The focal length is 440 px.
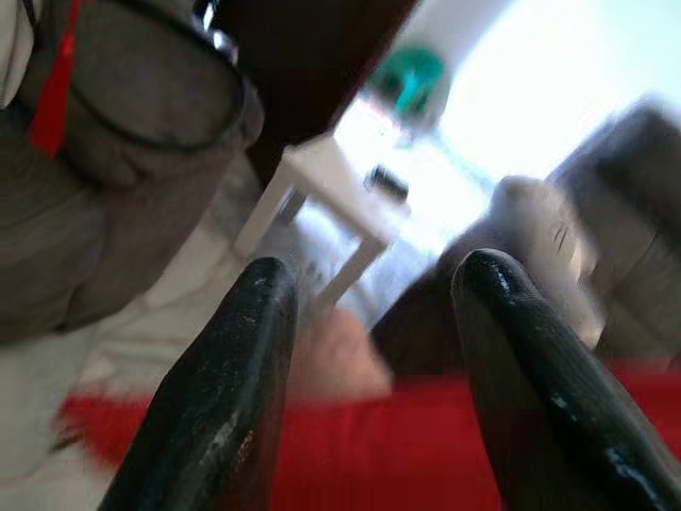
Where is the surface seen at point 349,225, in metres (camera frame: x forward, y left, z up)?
(1.063, -0.012, 0.076)

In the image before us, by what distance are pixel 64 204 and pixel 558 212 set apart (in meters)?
0.818

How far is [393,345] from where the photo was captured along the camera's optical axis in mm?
876

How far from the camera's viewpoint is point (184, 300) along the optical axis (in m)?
1.038

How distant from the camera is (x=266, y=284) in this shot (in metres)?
0.085

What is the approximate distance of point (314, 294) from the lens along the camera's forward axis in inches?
51.03

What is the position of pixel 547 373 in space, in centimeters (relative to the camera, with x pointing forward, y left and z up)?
(6.0, -2.9, -1.7)

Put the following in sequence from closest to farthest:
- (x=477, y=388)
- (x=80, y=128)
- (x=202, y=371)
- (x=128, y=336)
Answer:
1. (x=202, y=371)
2. (x=477, y=388)
3. (x=80, y=128)
4. (x=128, y=336)

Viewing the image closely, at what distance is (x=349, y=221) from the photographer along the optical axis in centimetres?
106.0

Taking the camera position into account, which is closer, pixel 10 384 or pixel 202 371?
pixel 202 371

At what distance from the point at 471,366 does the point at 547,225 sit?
784 mm

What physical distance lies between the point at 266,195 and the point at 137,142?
1.982 feet

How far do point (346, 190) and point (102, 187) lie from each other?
2.097 ft

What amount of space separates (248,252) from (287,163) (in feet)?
1.049

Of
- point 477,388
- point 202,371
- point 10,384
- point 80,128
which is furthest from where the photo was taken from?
point 10,384

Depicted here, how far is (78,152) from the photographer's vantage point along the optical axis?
518 mm

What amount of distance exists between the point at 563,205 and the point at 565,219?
45mm

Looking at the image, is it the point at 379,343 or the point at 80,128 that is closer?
the point at 80,128

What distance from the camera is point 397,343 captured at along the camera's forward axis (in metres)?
0.868

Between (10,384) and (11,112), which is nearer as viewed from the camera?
(11,112)

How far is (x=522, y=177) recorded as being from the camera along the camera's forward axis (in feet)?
2.808

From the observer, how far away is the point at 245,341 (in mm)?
66

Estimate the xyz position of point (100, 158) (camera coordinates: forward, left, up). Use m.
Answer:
(0.517, 0.296, 0.119)
